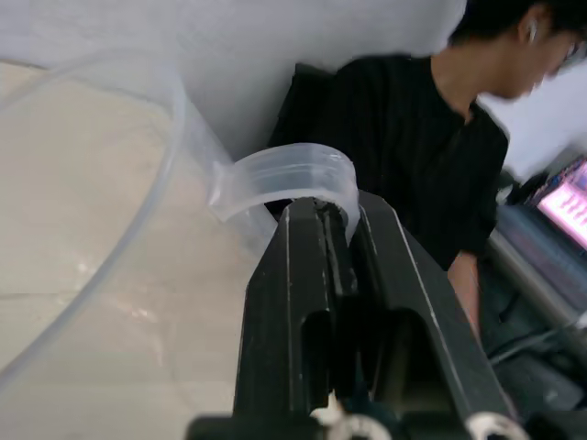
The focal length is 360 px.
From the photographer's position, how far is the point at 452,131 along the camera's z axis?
736mm

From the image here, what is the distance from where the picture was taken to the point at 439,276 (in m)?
0.065

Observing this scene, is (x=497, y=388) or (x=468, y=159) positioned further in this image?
(x=468, y=159)

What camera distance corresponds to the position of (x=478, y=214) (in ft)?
2.626

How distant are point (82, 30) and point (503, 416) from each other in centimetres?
57.4

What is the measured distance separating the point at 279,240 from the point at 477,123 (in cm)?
83.0

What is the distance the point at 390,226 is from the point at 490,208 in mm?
853

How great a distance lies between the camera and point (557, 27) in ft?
1.918

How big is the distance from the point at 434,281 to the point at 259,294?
0.101 feet

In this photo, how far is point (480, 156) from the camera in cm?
77.0

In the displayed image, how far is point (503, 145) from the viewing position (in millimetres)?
803

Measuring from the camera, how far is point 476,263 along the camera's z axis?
834 millimetres

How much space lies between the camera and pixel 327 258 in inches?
2.53

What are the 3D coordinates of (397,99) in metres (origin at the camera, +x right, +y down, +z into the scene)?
(0.196, -0.219, 0.675)

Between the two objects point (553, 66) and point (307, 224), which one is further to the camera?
point (553, 66)

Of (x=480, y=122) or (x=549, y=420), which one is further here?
(x=480, y=122)

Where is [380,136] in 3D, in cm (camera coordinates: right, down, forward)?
(16.2, -14.9, 67.0)

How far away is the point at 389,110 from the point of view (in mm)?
665

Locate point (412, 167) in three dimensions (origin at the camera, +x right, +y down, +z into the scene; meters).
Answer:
(0.232, -0.095, 0.703)

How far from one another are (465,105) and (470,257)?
0.336 meters

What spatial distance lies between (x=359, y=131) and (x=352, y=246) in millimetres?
618
